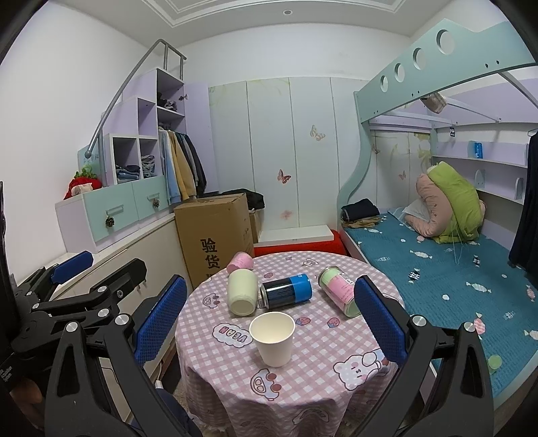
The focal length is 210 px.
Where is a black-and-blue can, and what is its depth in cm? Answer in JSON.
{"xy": [290, 290], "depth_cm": 44.9}
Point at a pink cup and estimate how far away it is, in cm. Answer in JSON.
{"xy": [241, 260], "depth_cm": 62.6}
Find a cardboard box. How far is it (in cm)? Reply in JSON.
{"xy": [255, 214], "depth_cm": 173.1}
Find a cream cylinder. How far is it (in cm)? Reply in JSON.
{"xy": [241, 281], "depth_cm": 47.3}
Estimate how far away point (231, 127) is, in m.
1.78
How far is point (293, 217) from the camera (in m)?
1.97
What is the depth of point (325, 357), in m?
0.30
